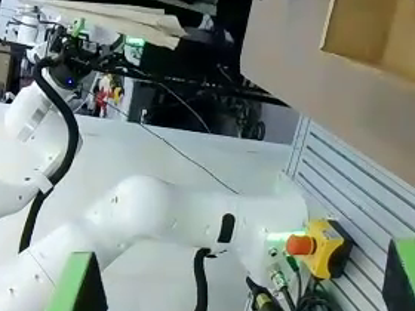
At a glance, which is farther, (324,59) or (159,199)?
(159,199)

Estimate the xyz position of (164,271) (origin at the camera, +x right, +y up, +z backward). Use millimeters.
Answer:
(-186, -510, -2308)

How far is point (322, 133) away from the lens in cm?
103.6

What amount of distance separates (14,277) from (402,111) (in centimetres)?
65.5

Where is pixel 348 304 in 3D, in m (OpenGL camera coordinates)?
(0.240, -0.260, -0.880)

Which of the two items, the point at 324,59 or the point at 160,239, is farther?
the point at 160,239

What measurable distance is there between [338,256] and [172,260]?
1474 mm

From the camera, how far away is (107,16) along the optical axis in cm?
196.0

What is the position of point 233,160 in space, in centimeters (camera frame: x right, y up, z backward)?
(10.9, -2.3, -225.7)

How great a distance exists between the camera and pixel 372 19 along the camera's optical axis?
627 millimetres

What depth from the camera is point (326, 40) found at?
0.619 meters

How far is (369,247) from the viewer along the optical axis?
2.785ft

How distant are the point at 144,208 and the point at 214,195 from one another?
0.155 meters

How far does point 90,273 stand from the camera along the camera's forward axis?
0.136 meters

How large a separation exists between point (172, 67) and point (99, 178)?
3.269ft

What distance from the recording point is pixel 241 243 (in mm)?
1006

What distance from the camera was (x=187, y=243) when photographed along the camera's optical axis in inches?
38.22

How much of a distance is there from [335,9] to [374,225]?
1.284 feet

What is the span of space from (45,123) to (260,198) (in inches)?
17.70

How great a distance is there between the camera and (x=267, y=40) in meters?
0.993
